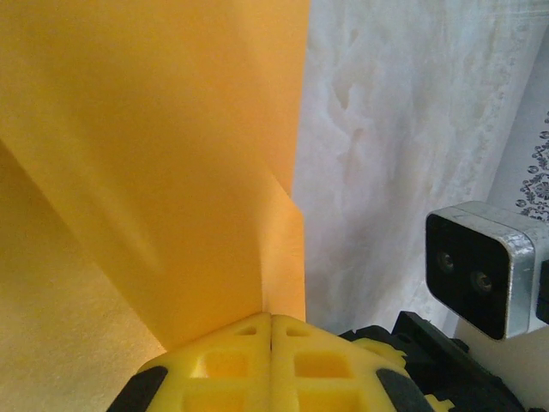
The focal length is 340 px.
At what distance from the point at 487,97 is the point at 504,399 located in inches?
10.98

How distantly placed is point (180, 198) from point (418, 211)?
204mm

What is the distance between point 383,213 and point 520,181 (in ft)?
1.76

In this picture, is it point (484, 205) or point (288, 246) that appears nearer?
point (288, 246)

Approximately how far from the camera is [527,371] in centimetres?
12.9

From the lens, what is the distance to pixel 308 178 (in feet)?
0.37

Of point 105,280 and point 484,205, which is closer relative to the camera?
point 105,280

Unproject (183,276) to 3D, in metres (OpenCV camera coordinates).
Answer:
(-0.019, 0.015, 0.073)

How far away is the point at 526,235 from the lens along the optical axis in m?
0.11

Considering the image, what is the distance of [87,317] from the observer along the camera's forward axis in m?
0.07

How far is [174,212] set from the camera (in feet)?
0.22

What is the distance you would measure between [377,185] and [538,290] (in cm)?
7.3

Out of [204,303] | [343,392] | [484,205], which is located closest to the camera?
[343,392]

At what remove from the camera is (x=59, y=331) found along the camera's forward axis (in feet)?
0.20

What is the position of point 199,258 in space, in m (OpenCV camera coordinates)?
(-0.015, 0.011, 0.075)

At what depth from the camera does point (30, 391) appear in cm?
6.1

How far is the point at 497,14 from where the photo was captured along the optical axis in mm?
249

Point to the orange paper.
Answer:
[154,163]
